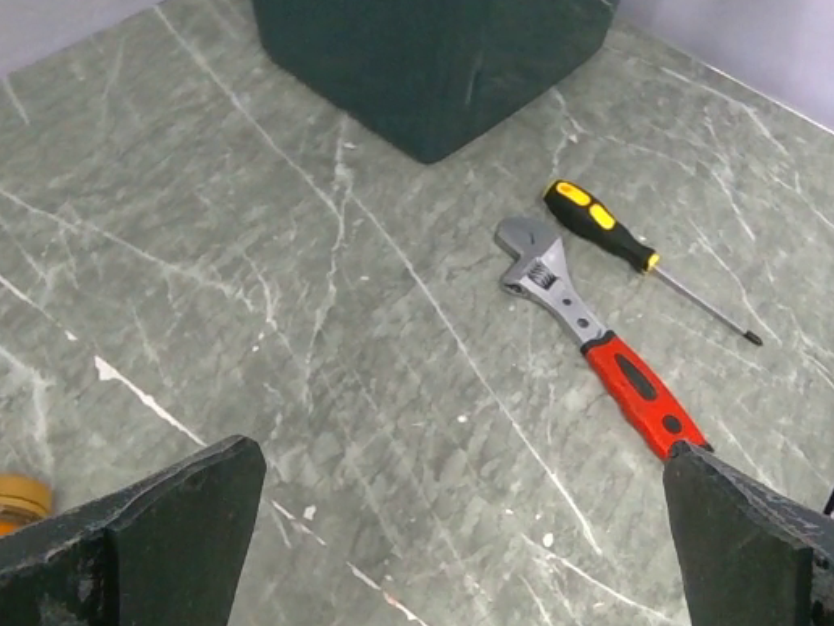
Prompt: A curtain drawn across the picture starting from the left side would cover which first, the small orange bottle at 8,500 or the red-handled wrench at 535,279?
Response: the small orange bottle

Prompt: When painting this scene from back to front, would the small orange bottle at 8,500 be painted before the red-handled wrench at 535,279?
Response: no

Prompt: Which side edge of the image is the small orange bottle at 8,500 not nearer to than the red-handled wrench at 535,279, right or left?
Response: right

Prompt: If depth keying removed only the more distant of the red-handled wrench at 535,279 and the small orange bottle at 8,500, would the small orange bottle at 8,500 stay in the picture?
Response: yes

